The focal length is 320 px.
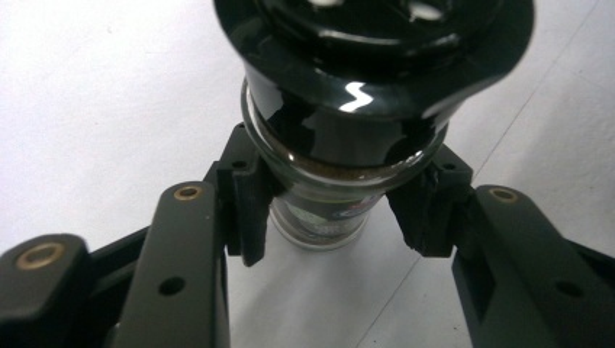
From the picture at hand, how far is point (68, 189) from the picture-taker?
134 mm

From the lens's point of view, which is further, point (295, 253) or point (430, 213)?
point (295, 253)

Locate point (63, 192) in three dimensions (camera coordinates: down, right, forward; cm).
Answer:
(0.8, -10.4, 13.3)

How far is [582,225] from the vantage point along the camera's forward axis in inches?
5.35

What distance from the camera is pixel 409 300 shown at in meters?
0.122

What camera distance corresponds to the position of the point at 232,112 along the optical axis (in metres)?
0.152

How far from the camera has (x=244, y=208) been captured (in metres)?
0.063

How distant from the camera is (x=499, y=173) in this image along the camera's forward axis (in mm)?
144

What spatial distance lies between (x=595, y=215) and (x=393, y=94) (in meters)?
0.160

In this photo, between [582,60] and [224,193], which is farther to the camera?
[582,60]

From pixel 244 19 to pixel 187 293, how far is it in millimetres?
31

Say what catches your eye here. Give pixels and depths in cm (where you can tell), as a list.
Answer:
- small glass jar (319,218)
- glossy black shaker cap (363,65): 3.2 cm

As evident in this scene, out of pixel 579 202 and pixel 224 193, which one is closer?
pixel 224 193

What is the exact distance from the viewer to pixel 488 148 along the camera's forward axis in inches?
5.87

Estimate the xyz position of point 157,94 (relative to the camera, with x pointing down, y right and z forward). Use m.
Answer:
(-0.039, -0.074, 0.154)

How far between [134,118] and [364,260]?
0.406 feet

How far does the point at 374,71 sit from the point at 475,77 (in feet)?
0.035

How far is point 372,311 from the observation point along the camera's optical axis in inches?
4.71
